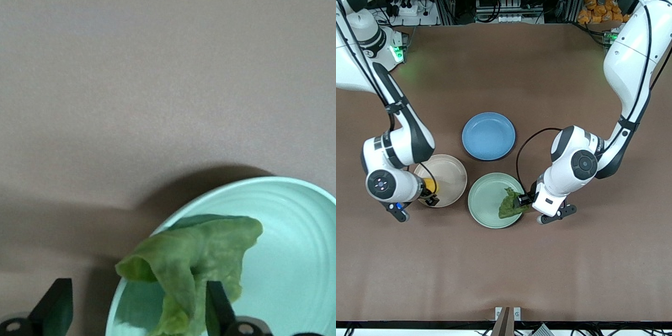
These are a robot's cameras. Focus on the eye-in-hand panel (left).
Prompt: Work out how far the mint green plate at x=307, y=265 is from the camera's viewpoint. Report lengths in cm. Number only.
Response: 24.7

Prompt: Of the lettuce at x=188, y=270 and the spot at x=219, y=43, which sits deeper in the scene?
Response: spot at x=219, y=43

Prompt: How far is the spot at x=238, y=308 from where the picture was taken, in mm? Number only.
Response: 233

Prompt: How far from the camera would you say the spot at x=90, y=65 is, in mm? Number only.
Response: 175

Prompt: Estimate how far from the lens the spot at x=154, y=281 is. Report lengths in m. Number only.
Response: 0.170

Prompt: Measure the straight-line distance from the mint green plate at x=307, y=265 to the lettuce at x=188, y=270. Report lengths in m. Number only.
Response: 0.130

